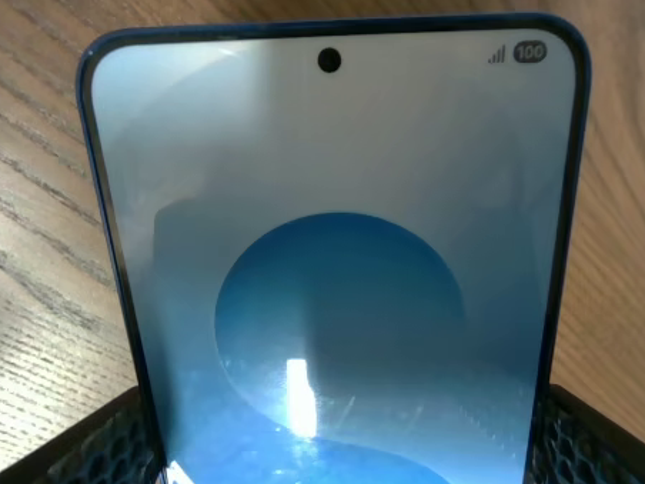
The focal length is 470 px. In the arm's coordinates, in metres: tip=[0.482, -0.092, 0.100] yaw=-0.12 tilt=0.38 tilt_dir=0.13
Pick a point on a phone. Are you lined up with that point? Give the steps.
Phone: pixel (337, 157)
Going straight down, the gripper lands at: (331, 415)
Error right in the image ≈ -0.002 m
Error up in the image ≈ 0.053 m
Image right, in the arm's axes = (cos(yaw), sin(yaw)) = (cos(-0.12), sin(-0.12)) = (0.993, -0.120)
Image up, in the arm's axes = (-sin(yaw), cos(yaw)) = (0.120, 0.993)
Move = error right × image right + error up × image up = -0.002 × (0.993, -0.120) + 0.053 × (0.120, 0.993) = (0.004, 0.053) m
New position = tip + move = (0.482, -0.092) + (0.004, 0.053) = (0.486, -0.039) m
Length of the move = √(0.004² + 0.053²) = 0.053 m
Lined up (within 0.02 m)? 0.053 ≥ 0.02, so no
